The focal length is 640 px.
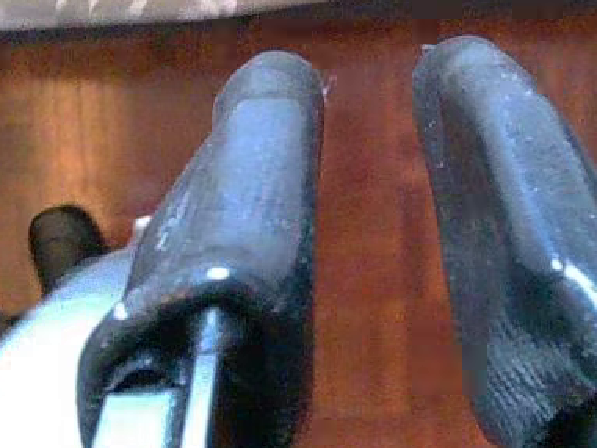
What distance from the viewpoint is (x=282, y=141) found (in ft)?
0.222

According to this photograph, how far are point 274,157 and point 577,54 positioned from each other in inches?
26.95

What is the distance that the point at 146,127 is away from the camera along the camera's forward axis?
68.6 centimetres

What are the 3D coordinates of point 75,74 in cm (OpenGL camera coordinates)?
(-23.6, 16.1, -68.0)

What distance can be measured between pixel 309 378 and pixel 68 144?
680 millimetres

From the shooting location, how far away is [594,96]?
0.657 m

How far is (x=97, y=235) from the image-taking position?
0.703 metres

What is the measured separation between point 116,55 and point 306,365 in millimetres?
662

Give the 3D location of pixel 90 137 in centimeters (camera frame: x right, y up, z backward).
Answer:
(-22.3, 9.5, -69.4)

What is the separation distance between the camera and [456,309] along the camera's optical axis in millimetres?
76

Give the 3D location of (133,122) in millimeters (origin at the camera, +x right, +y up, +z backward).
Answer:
(-175, 110, -686)

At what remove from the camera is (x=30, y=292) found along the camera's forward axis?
734 millimetres

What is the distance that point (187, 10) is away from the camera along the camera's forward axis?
406 mm

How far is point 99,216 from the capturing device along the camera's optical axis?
0.712 metres

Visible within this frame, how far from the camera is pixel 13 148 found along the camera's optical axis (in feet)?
2.304
